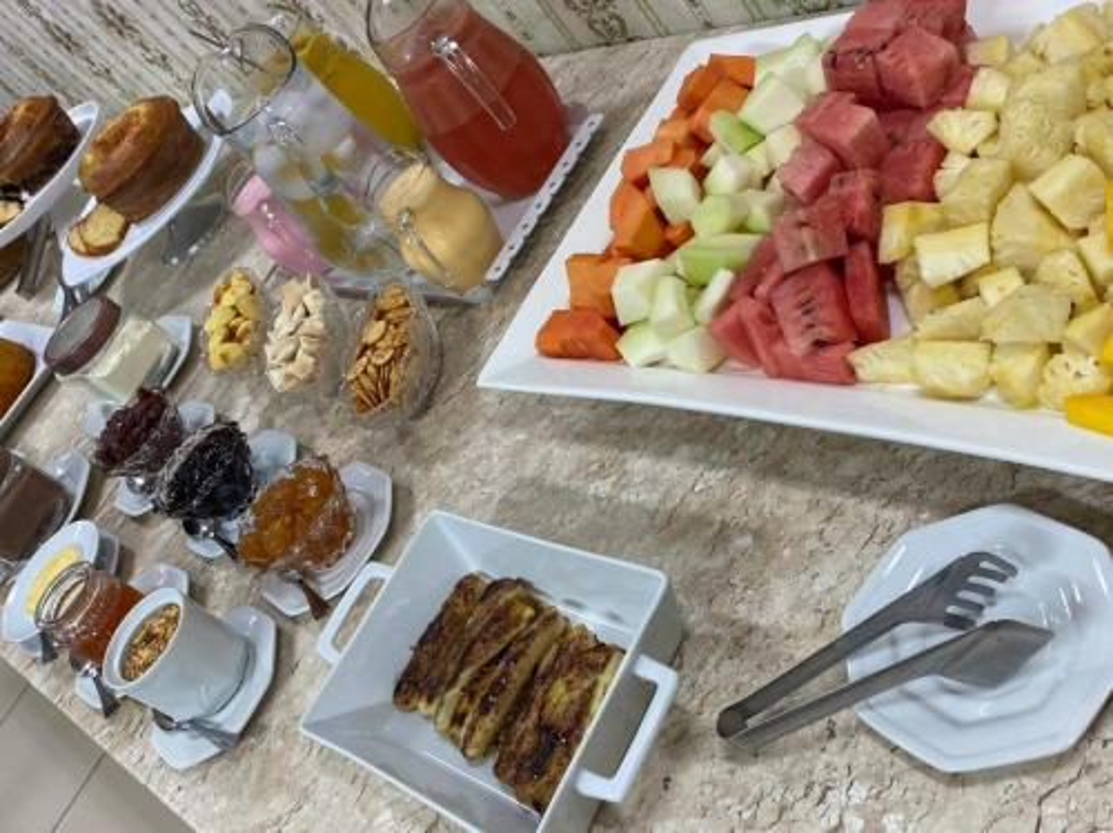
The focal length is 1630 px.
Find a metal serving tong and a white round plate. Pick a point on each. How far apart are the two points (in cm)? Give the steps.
Metal serving tong: at (940, 660), depth: about 103.2 cm
White round plate: at (136, 230), depth: about 188.2 cm
Gap in the image plane: about 81.7 cm
Depth gap = 188.2 - 103.2 = 85.0 cm
Distance = sqrt(gap in the image plane^2 + depth gap^2) = sqrt(81.7^2 + 85.0^2) = 117.9 cm
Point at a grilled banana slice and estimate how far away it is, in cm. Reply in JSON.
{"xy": [439, 649], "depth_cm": 127.5}
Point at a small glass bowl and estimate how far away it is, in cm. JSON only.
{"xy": [410, 361], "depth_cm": 150.0}
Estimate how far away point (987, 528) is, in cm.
113.6
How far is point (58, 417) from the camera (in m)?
1.945
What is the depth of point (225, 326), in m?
1.685
